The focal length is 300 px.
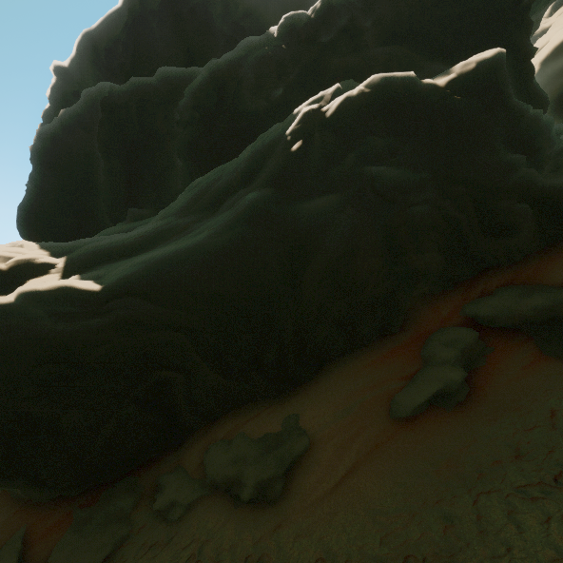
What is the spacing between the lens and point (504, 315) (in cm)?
1018

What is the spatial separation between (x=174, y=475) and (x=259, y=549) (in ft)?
14.6

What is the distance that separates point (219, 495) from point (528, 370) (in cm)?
972

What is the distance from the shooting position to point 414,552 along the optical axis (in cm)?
600

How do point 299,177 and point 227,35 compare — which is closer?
point 299,177

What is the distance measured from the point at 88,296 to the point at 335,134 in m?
10.4

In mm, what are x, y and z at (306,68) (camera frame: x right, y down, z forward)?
(1473, -12592, 17681)

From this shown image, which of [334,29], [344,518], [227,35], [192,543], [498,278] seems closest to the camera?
[344,518]

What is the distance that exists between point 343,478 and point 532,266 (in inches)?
399

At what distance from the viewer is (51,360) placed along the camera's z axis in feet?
29.9

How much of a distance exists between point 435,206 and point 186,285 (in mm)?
8923

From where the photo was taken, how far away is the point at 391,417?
837 cm

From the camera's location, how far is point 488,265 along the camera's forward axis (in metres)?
12.1

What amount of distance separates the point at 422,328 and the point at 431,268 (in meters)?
2.16

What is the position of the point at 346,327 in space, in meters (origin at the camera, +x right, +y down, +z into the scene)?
(2.26, 1.59, 10.74)

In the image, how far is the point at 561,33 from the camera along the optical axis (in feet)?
84.1

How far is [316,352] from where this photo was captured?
32.6 feet

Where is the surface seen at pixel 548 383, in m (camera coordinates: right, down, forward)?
(7.36, 2.81, 8.70)

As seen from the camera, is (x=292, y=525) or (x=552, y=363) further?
(x=552, y=363)

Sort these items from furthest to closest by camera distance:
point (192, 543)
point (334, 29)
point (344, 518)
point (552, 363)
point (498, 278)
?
1. point (334, 29)
2. point (498, 278)
3. point (552, 363)
4. point (192, 543)
5. point (344, 518)

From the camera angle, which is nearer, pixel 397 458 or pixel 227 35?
pixel 397 458

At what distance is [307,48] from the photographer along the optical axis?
1791 cm

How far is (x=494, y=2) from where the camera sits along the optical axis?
17236 millimetres
